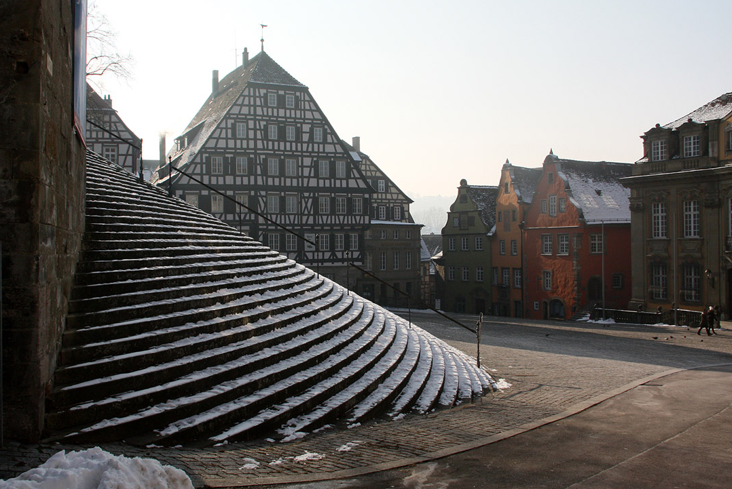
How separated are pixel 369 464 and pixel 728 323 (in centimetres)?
2861

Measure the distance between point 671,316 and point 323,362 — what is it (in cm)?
2586

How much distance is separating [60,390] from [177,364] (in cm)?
138

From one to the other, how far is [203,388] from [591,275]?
35.1 meters

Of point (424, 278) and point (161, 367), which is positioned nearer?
point (161, 367)

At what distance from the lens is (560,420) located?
9080 millimetres

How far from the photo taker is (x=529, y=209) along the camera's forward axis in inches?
1664

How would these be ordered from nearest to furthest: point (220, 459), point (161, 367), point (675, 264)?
1. point (220, 459)
2. point (161, 367)
3. point (675, 264)

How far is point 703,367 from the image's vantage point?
16045 millimetres

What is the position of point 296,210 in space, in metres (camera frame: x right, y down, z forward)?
(-4.40, -2.15, 36.58)

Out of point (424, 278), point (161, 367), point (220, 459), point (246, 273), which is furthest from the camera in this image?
point (424, 278)

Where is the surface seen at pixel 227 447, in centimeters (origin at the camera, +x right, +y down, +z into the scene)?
(-145, 212, 606)

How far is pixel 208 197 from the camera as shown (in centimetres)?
3390

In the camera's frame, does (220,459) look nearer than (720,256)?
Yes

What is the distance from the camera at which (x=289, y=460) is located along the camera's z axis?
591 cm

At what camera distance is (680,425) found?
9090 millimetres

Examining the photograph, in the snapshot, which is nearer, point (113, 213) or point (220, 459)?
point (220, 459)

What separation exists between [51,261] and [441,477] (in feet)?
14.8

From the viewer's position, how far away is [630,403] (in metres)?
10.7

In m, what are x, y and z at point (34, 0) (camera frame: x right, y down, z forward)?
(-3.06, -2.26, 5.30)

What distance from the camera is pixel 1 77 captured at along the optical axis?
521 cm

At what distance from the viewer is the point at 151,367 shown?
663 cm

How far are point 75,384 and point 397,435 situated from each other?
3.86 metres
